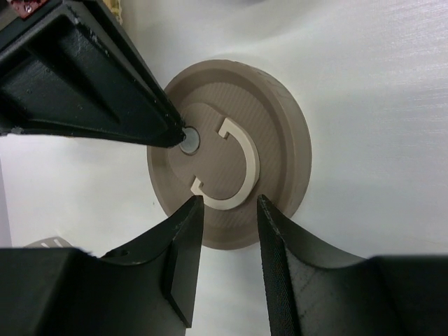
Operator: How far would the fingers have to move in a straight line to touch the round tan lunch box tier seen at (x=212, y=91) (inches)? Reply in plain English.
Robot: About 2.7 inches.
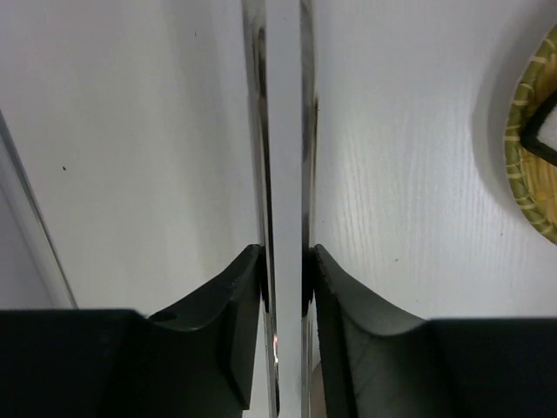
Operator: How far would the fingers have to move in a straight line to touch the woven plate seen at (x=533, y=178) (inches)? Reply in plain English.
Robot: About 6.5 inches.
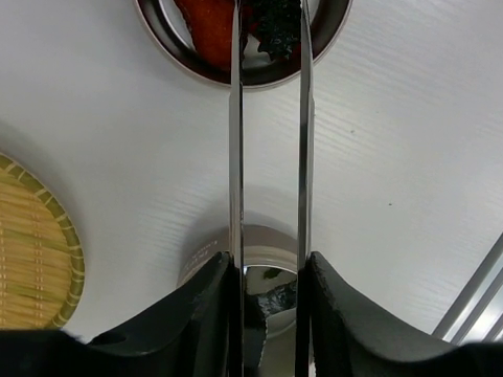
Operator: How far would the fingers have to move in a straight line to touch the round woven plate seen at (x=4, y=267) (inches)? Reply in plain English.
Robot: About 9.4 inches.
